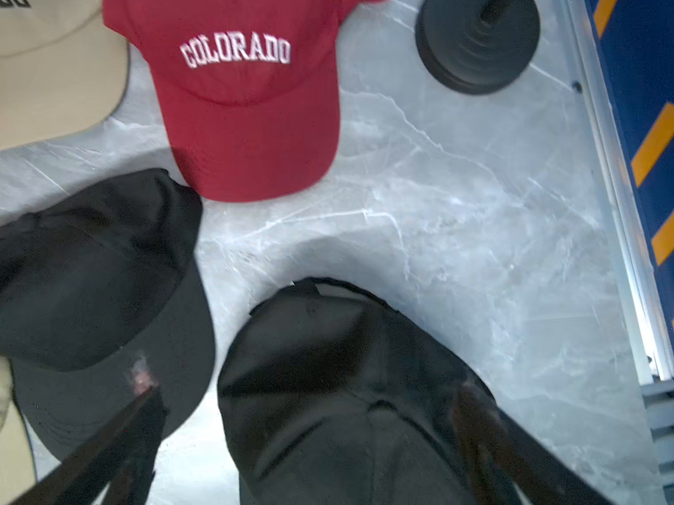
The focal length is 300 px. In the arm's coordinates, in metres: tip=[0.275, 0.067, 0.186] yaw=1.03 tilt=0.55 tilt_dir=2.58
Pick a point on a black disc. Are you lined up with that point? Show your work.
Black disc: at (476, 55)
Spot straight below the gripper: (309, 330)
Offset right in the picture ≈ 0.153 m
Offset up in the picture ≈ 0.220 m
Picture right, in the arm's axes = (cos(yaw), sin(yaw)) = (cos(1.03), sin(1.03)) = (0.515, 0.857)
Picture up, in the arm's axes = (-sin(yaw), cos(yaw)) = (-0.857, 0.515)
Move = offset right * picture right + offset up * picture up = 0.153 * (0.515, 0.857) + 0.220 * (-0.857, 0.515) = (-0.110, 0.244) m
Target = tip + move = (0.275, 0.067) + (-0.110, 0.244) = (0.165, 0.311) m
Distance to move = sqrt((-0.110)^2 + 0.244^2) = 0.268 m
Lined up (within 0.02 m)? 0.268 >= 0.02, so no
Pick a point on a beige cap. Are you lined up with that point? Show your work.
Beige cap: at (28, 57)
Spot straight below the gripper: (309, 330)
Offset right in the picture ≈ -0.253 m
Offset up in the picture ≈ 0.212 m
Picture right, in the arm's axes = (cos(yaw), sin(yaw)) = (cos(1.03), sin(1.03)) = (0.515, 0.857)
Picture up, in the arm's axes = (-sin(yaw), cos(yaw)) = (-0.857, 0.515)
Move = offset right * picture right + offset up * picture up = -0.253 * (0.515, 0.857) + 0.212 * (-0.857, 0.515) = (-0.312, -0.108) m
Target = tip + move = (0.275, 0.067) + (-0.312, -0.108) = (-0.037, -0.041) m
Distance to move = sqrt((-0.312)^2 + (-0.108)^2) = 0.330 m
Lined up (within 0.02 m)? 0.330 >= 0.02, so no
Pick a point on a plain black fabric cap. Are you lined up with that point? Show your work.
Plain black fabric cap: at (337, 380)
Spot straight below the gripper: (309, 330)
Offset right in the picture ≈ 0.016 m
Offset up in the picture ≈ -0.022 m
Picture right, in the arm's axes = (cos(yaw), sin(yaw)) = (cos(1.03), sin(1.03)) = (0.515, 0.857)
Picture up, in the arm's axes = (-sin(yaw), cos(yaw)) = (-0.857, 0.515)
Move = offset right * picture right + offset up * picture up = 0.016 * (0.515, 0.857) + (-0.022) * (-0.857, 0.515) = (0.027, 0.002) m
Target = tip + move = (0.275, 0.067) + (0.027, 0.002) = (0.302, 0.069) m
Distance to move = sqrt(0.027^2 + 0.002^2) = 0.027 m
Lined up (within 0.02 m)? 0.027 >= 0.02, so no
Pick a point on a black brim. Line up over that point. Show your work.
Black brim: at (67, 402)
Spot straight below the gripper: (309, 330)
Offset right in the picture ≈ -0.206 m
Offset up in the picture ≈ -0.071 m
Picture right, in the arm's axes = (cos(yaw), sin(yaw)) = (cos(1.03), sin(1.03)) = (0.515, 0.857)
Picture up, in the arm's axes = (-sin(yaw), cos(yaw)) = (-0.857, 0.515)
Move = offset right * picture right + offset up * picture up = -0.206 * (0.515, 0.857) + (-0.071) * (-0.857, 0.515) = (-0.045, -0.213) m
Target = tip + move = (0.275, 0.067) + (-0.045, -0.213) = (0.230, -0.146) m
Distance to move = sqrt((-0.045)^2 + (-0.213)^2) = 0.218 m
Already lined up (within 0.02 m)? 0.218 >= 0.02, so no
